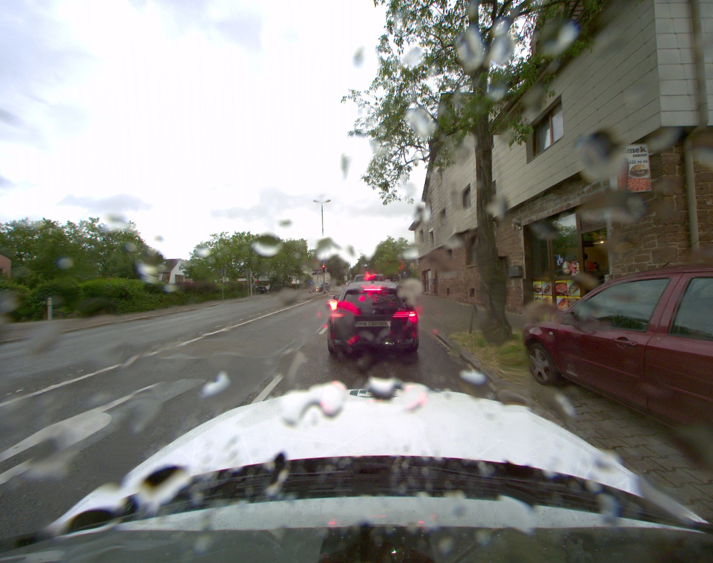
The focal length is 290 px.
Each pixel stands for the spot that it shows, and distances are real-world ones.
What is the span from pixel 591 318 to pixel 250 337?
7.60 metres

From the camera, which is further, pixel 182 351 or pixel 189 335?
pixel 189 335

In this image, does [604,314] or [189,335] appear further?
[189,335]

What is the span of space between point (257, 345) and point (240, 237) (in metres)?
54.9

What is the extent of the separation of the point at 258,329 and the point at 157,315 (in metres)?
10.7

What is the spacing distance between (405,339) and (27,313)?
2247cm

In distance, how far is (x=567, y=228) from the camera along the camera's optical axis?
8.82 metres

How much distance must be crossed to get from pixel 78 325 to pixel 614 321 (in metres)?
18.5

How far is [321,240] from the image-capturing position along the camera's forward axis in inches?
1267

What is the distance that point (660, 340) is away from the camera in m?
2.19

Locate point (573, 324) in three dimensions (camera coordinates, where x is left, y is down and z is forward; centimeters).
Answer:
(-246, 48, 317)

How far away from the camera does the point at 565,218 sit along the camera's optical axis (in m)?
7.91

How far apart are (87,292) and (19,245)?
5393 cm

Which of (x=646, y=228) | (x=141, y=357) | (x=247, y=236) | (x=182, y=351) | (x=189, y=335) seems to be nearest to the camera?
(x=646, y=228)

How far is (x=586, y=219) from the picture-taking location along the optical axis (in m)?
6.95

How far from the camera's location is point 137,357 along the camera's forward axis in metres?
6.19

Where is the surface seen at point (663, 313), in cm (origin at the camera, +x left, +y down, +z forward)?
(-247, 26, 223)

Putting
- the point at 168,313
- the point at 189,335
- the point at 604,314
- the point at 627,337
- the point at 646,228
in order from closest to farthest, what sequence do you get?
1. the point at 627,337
2. the point at 604,314
3. the point at 646,228
4. the point at 189,335
5. the point at 168,313

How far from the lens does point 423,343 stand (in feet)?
17.4

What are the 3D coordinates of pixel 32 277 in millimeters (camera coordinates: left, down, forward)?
(36342, -490, 34532)

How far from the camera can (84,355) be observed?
6756 mm

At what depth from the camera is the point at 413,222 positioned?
25.2 m

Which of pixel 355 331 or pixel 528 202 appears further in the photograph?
pixel 528 202
